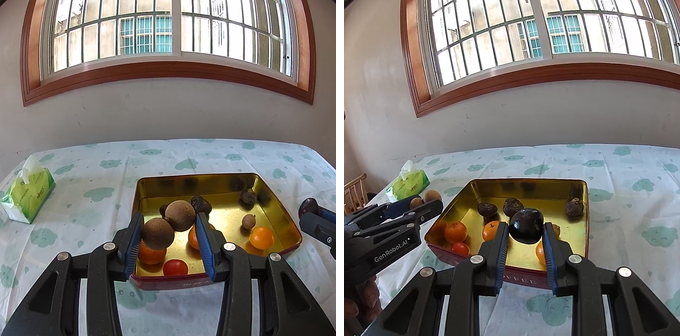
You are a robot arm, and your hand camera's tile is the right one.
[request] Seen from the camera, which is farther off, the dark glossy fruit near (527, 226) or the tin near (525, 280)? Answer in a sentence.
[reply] Seen from the camera, of the dark glossy fruit near (527, 226) and the tin near (525, 280) the further one is the tin.
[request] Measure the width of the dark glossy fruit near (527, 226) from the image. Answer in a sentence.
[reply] The width of the dark glossy fruit near (527, 226) is 25 mm.
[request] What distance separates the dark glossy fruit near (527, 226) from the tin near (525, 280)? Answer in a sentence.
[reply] The straight-line distance between the dark glossy fruit near (527, 226) and the tin near (525, 280) is 106 mm.
